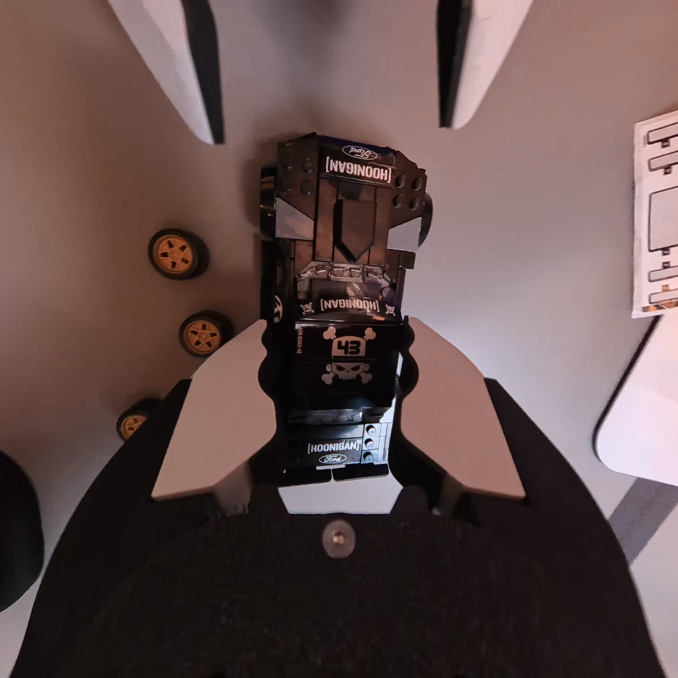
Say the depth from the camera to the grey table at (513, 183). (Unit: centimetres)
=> 15.3 cm.
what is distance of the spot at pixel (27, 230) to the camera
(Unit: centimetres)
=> 13.9 cm or so.
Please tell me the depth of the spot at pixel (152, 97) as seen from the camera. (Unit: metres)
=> 0.130 m or so.
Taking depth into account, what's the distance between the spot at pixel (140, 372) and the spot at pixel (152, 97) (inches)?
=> They're about 5.4 in apart.
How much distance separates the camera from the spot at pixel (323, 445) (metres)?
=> I'd say 0.142 m.
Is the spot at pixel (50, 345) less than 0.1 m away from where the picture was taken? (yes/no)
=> no
